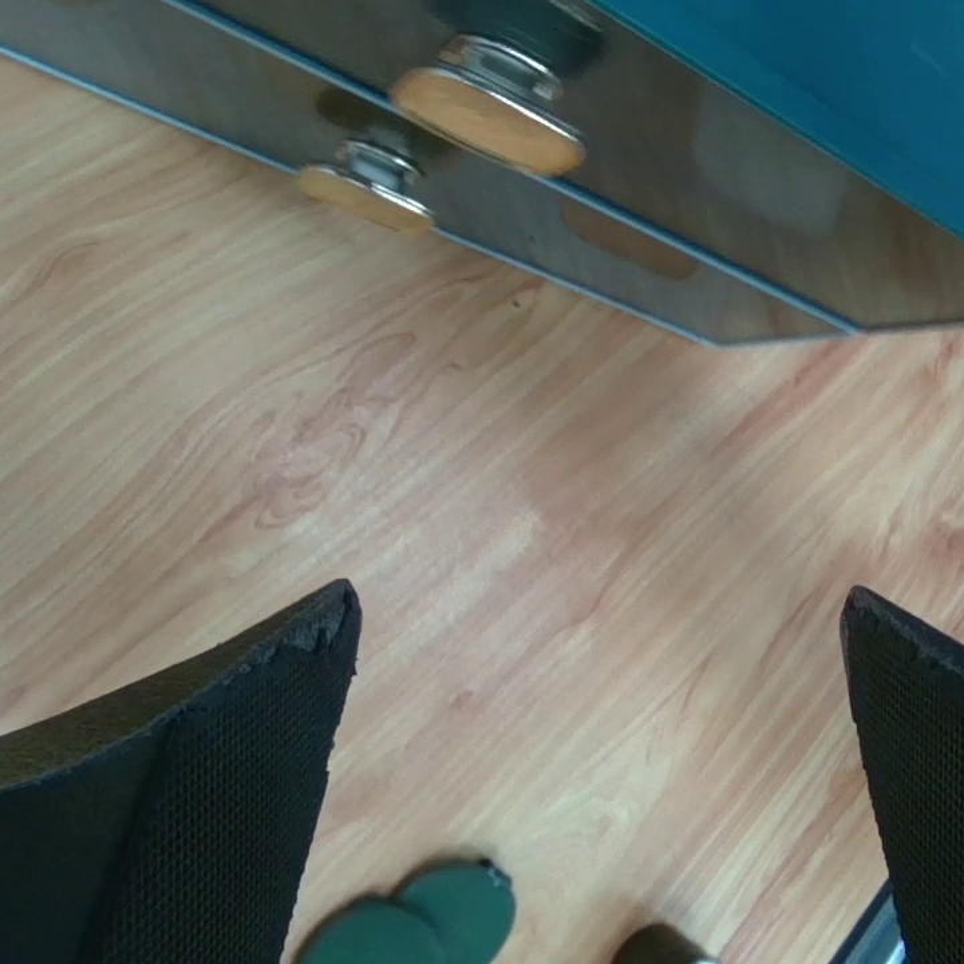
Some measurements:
> Looking through the wrist camera, on which side of the gripper would you find the green disc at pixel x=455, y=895: left or right? Format: JSON
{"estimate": "left"}
> Is `depth(the metal knob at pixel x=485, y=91) - depth(the green disc)` positive or negative? Format: JSON
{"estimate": "negative"}
> Does the green disc fall short of being as close to the camera as the metal knob? Format: JSON
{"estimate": "yes"}
